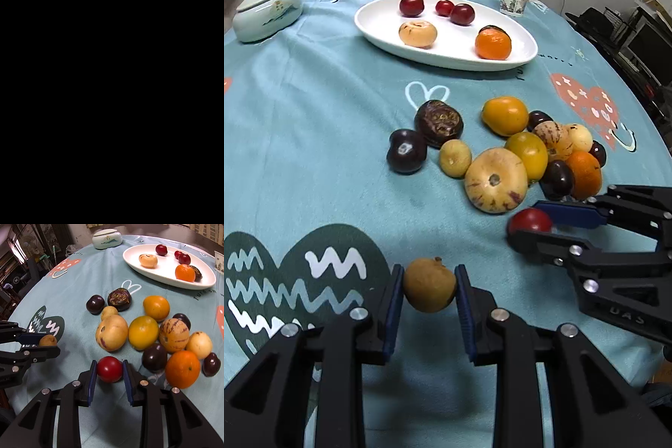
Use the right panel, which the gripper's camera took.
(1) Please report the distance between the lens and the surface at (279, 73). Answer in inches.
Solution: Maybe 6.7 in.
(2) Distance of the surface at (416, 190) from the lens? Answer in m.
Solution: 0.166 m from the camera.
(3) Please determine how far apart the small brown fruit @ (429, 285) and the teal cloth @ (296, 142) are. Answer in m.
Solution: Approximately 0.160 m.
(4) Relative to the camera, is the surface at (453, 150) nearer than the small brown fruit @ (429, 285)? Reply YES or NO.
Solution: NO
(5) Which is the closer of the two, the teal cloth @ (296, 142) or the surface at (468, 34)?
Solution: The teal cloth @ (296, 142) is closest.
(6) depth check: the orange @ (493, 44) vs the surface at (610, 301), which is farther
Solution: I think the orange @ (493, 44).
